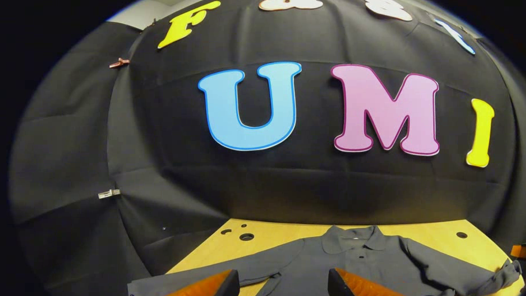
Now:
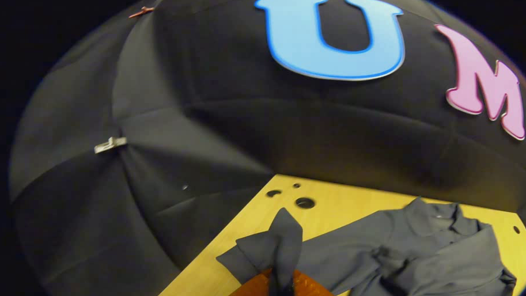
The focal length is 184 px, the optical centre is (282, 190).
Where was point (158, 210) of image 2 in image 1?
[145, 244]
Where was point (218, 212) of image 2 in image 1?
[189, 247]
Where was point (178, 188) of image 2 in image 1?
[160, 229]
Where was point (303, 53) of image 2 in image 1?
[229, 131]
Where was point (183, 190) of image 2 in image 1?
[163, 230]
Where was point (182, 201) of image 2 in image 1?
[163, 238]
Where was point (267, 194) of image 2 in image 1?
[220, 232]
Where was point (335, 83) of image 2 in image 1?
[252, 152]
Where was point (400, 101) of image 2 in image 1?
[298, 157]
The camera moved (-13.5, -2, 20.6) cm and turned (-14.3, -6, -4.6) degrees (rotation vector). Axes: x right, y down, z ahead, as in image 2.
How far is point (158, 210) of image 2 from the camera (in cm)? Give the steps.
Same point in image 1: (145, 244)
Lens distortion: too large to triangulate
Depth by eye ≈ 50.3 cm
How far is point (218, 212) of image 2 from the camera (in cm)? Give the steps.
Same point in image 1: (189, 247)
Lens distortion: too large to triangulate
Depth by eye ≈ 62.9 cm
